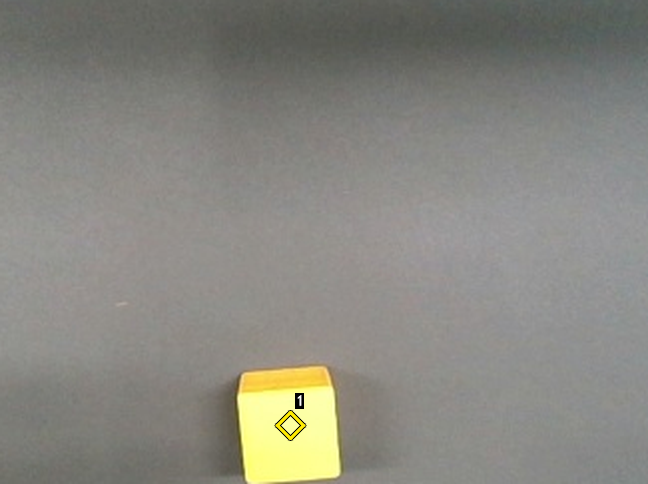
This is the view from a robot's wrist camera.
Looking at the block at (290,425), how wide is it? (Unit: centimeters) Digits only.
5.2
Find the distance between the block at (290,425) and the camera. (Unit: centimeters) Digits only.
40.2
